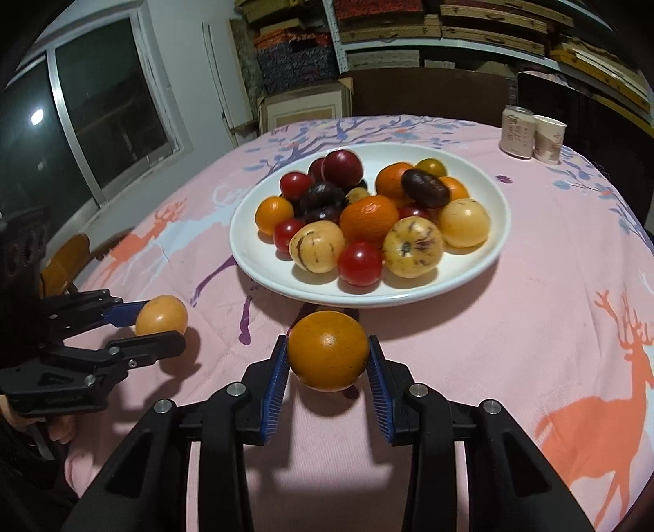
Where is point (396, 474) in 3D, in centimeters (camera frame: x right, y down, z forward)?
(3.4, 9.7, 9.4)

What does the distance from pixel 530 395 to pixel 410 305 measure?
0.102 meters

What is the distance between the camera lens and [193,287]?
0.221m

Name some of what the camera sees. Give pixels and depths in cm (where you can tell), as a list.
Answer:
- white oval plate (482, 188): 20.2 cm
- drink can (517, 131): 27.8 cm
- paper cup (550, 139)
- orange (327, 350): 9.9 cm

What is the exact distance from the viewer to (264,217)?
0.702 ft

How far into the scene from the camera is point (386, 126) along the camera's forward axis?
467 mm

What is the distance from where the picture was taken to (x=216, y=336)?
0.178m

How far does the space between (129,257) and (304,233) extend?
12.17 inches

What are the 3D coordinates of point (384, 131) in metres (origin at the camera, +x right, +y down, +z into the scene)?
(0.115, -0.303, 0.447)

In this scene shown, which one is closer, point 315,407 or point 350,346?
point 350,346

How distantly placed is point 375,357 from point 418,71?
136.4 centimetres

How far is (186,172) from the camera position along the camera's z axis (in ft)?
3.835

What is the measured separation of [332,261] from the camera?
170 mm

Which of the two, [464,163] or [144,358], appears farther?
[464,163]

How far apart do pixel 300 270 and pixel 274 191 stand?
13.0 cm

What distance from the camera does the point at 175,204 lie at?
37.3 cm

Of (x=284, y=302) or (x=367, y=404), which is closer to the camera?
(x=367, y=404)

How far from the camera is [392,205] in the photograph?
0.173 meters
